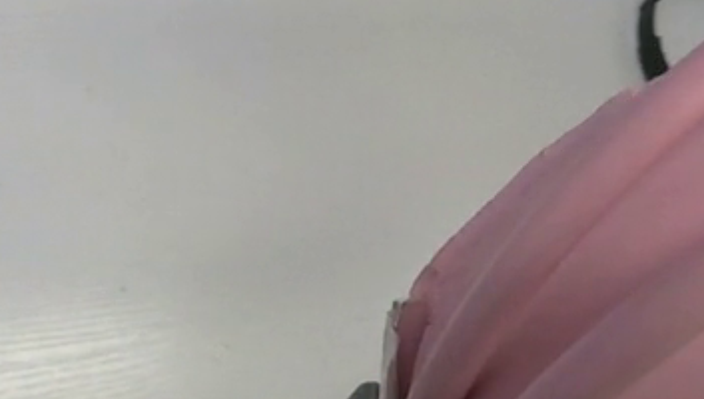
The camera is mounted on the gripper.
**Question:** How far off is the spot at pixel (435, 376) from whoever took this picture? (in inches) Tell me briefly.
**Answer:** About 3.7 inches from the camera.

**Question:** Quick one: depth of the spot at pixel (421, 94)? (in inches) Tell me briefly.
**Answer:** Close to 25.1 inches.

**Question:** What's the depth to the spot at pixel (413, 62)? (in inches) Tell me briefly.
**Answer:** Approximately 25.3 inches.

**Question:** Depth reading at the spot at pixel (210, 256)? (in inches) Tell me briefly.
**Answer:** Approximately 21.9 inches.

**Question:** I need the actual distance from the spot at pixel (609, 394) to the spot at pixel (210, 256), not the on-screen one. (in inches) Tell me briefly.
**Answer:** Looks like 19.2 inches.

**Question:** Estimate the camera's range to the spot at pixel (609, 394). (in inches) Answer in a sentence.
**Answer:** The spot at pixel (609, 394) sits about 3.1 inches away.

